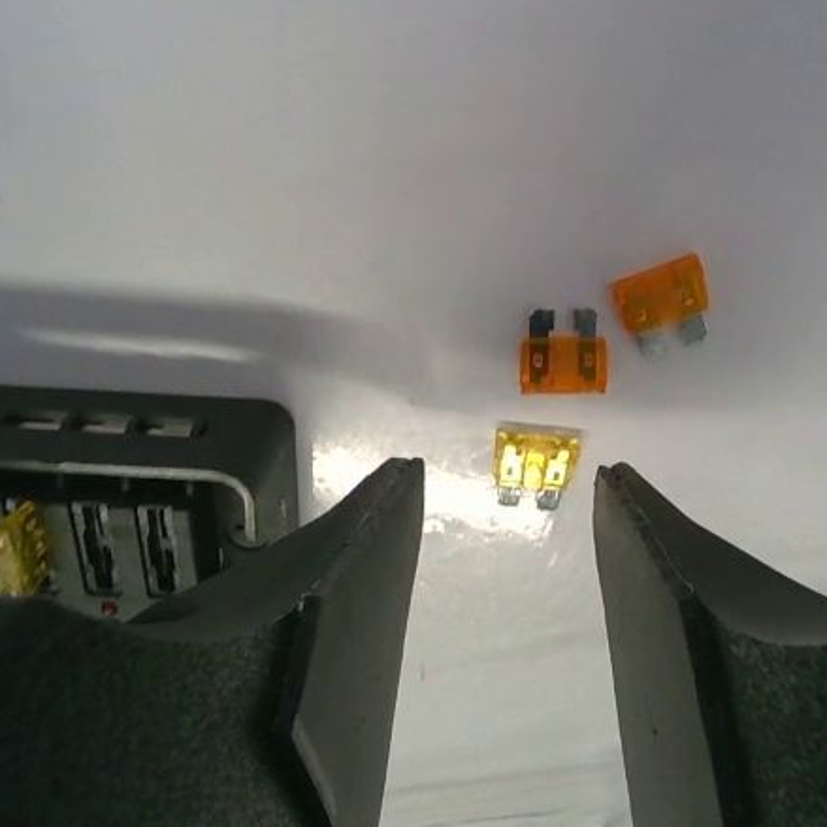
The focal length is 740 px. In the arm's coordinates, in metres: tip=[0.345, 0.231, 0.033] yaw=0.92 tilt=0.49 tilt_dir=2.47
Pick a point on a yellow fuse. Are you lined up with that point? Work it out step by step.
Yellow fuse: at (16, 541)
Going straight down, the gripper lands at: (495, 434)
Gap right in the image ≈ -0.091 m
Gap up in the image ≈ -0.006 m
Image right, in the arm's axes = (cos(yaw), sin(yaw)) = (cos(0.92), sin(0.92)) = (0.606, 0.796)
Image up, in the arm's axes = (-sin(yaw), cos(yaw)) = (-0.796, 0.606)
Move = gap right * image right + gap up * image up = -0.091 * (0.606, 0.796) + (-0.006) * (-0.796, 0.606) = (-0.050, -0.076) m
New position = tip + move = (0.345, 0.231) + (-0.050, -0.076) = (0.295, 0.155) m
Length of the move = sqrt((-0.050)^2 + (-0.076)^2) = 0.091 m
Lined up (within 0.02 m)? 0.091 >= 0.02, so no
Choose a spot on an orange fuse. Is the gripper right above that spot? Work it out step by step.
Orange fuse: at (664, 296)
Going straight down, the gripper lands at: (495, 434)
Gap right in the image ≈ 0.035 m
Gap up in the image ≈ 0.033 m
Image right, in the arm's axes = (cos(yaw), sin(yaw)) = (cos(0.92), sin(0.92)) = (0.606, 0.796)
Image up, in the arm's axes = (-sin(yaw), cos(yaw)) = (-0.796, 0.606)
Move = gap right * image right + gap up * image up = 0.035 * (0.606, 0.796) + 0.033 * (-0.796, 0.606) = (-0.005, 0.048) m
New position = tip + move = (0.345, 0.231) + (-0.005, 0.048) = (0.340, 0.279) m
Length of the move = sqrt((-0.005)^2 + 0.048^2) = 0.048 m
Lined up (within 0.02 m)? 0.048 >= 0.02, so no
